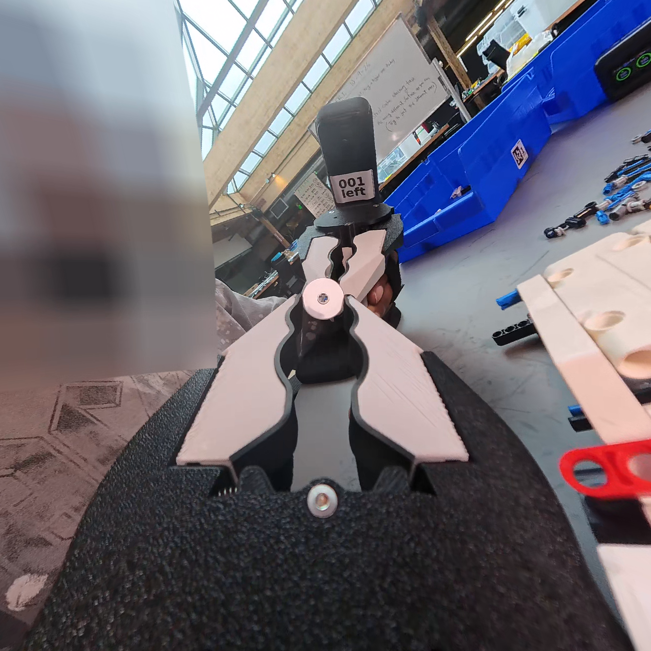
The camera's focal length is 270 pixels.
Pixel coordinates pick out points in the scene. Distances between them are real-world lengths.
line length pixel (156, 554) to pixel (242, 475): 1.8 centimetres
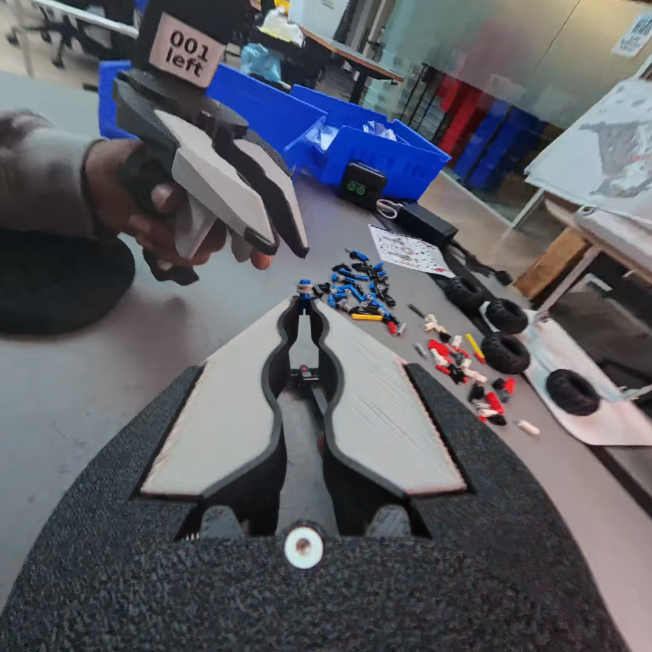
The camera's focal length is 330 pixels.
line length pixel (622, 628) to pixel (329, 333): 31.0 centimetres
